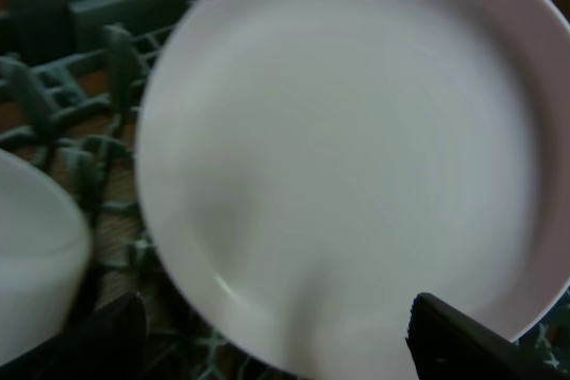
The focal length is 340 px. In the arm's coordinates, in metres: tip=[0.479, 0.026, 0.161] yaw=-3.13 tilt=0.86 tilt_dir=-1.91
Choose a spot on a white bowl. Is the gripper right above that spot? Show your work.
White bowl: pixel (17, 241)
Where the gripper would land: (196, 315)
Offset right in the image ≈ -0.080 m
Offset up in the image ≈ 0.024 m
Image right, in the arm's axes = (cos(yaw), sin(yaw)) = (cos(-3.13), sin(-3.13)) = (-1.000, -0.012)
Image up, in the arm's axes = (-sin(yaw), cos(yaw)) = (0.012, -1.000)
Move = offset right * image right + offset up * image up = -0.080 * (-1.000, -0.012) + 0.024 * (0.012, -1.000) = (0.080, -0.023) m
Target = tip + move = (0.479, 0.026) + (0.080, -0.023) = (0.559, 0.003) m
Distance to move = sqrt(0.080^2 + (-0.023)^2) = 0.083 m
Lined up (within 0.02 m)? 0.083 >= 0.02, so no
